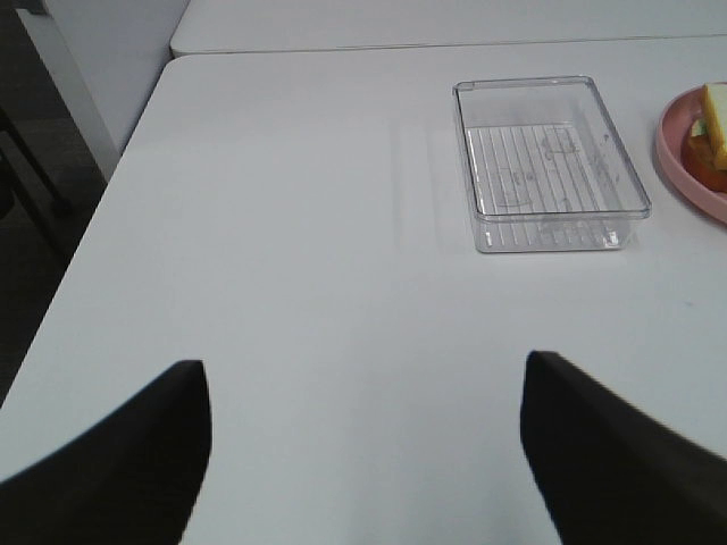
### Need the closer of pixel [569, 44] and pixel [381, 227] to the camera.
Pixel [381, 227].

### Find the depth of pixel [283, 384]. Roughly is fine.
40 cm.

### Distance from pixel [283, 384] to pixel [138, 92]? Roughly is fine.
41 cm.

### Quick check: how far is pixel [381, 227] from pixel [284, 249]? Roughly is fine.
9 cm.

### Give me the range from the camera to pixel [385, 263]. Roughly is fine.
47 cm.

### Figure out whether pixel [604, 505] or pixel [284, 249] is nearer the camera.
Pixel [604, 505].

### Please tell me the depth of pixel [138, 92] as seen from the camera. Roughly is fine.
64 cm.

